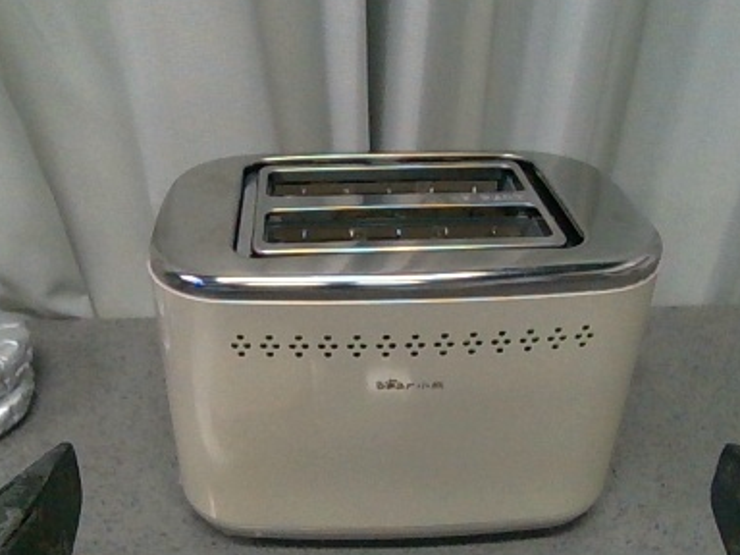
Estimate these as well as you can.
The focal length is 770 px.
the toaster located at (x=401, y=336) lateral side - right
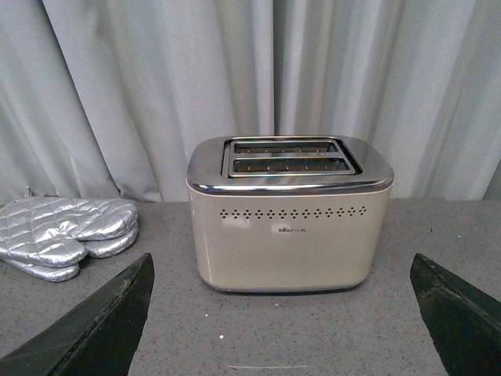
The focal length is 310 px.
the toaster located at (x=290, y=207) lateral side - right
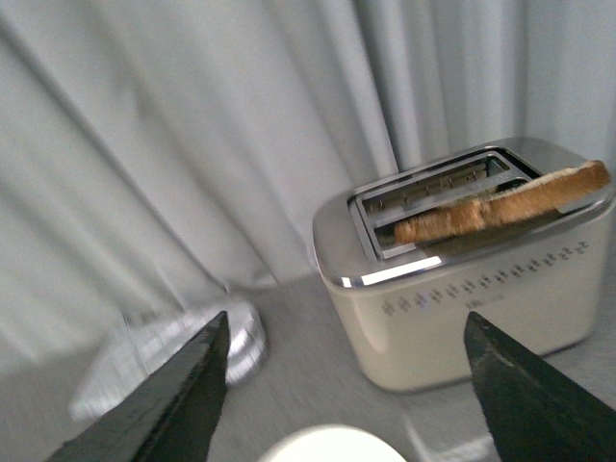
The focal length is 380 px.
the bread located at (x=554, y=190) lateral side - right
